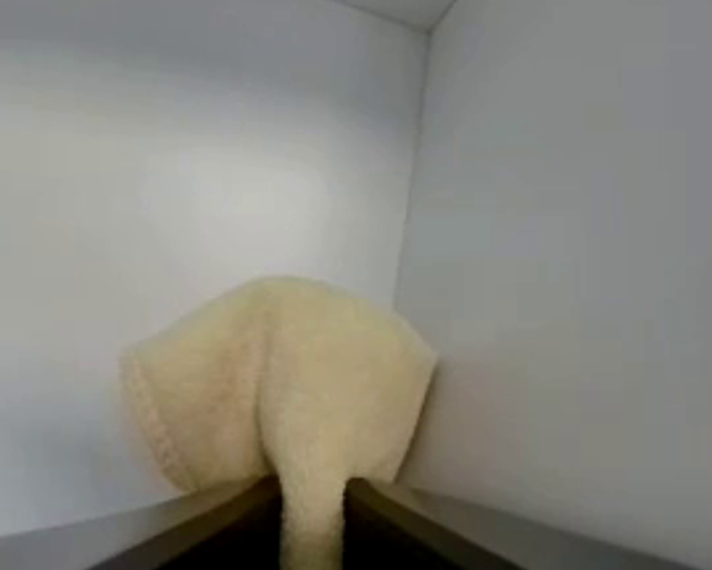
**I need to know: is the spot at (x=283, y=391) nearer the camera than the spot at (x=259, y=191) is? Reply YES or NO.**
YES.

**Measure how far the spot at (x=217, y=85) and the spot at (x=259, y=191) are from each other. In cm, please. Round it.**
5 centimetres.

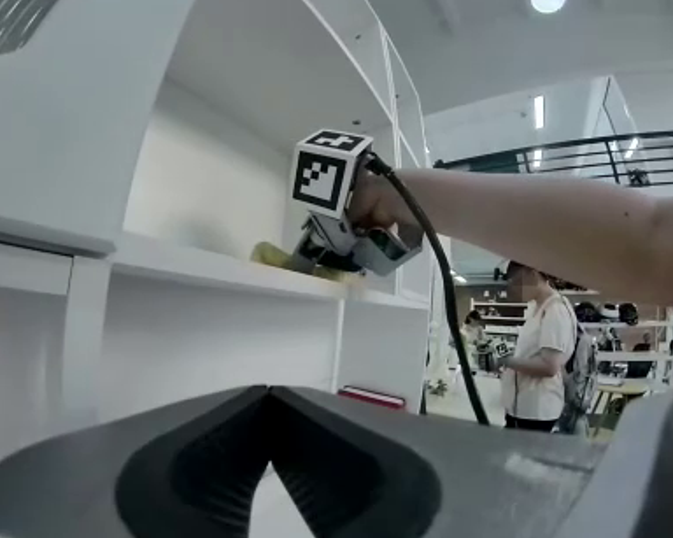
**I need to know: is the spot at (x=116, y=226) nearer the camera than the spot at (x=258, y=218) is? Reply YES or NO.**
YES.

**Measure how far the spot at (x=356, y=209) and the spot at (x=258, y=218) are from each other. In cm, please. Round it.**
26 centimetres.

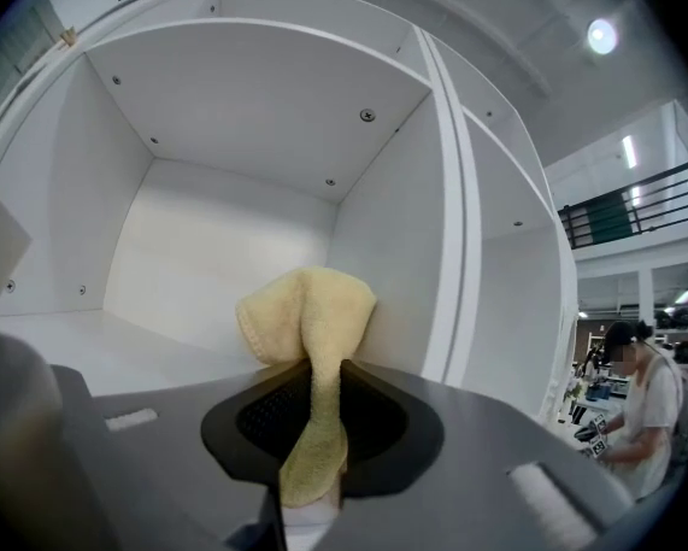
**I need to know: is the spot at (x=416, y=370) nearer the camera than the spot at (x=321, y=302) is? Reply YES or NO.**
YES.

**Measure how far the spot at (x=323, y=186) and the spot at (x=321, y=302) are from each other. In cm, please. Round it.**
23 centimetres.

